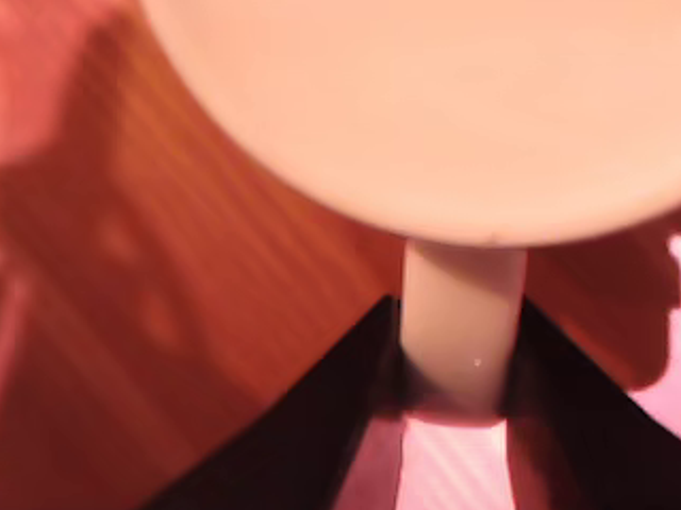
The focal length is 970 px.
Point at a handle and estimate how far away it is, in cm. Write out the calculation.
Position in the image: (462, 292)
Endpoints: (401, 326), (516, 335)
Apparent span = √((516 − 401)² + (335 − 326)²) = 115 px
Real span ≈ 1.3 cm
Depth = focal length × real span ÷ apparent span = 970 × 1.3 ÷ 115 = 11.0 cm
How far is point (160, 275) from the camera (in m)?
0.174
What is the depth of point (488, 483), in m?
0.173
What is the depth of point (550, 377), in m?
0.105
